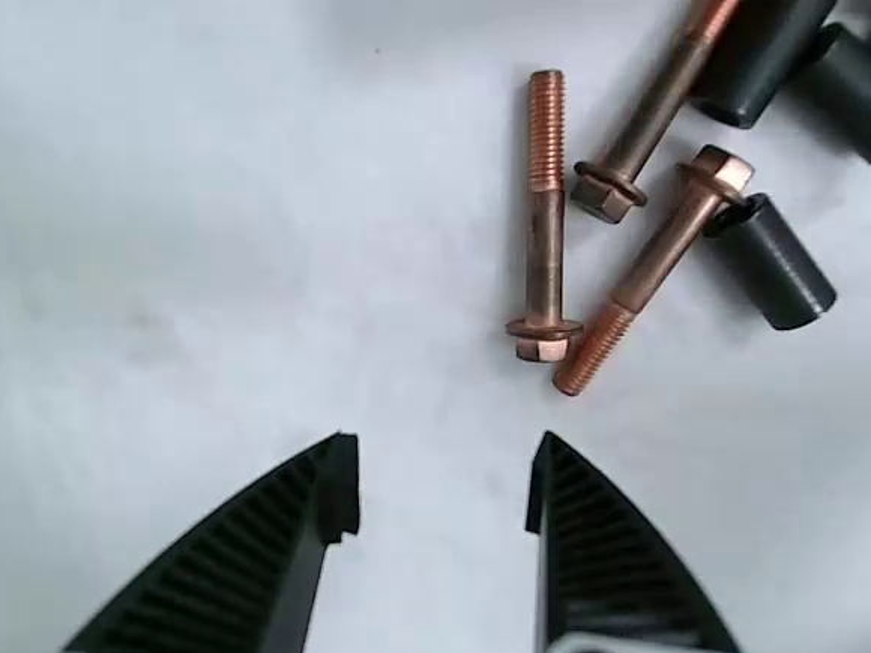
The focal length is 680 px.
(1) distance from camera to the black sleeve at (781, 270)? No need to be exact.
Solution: approximately 7 inches
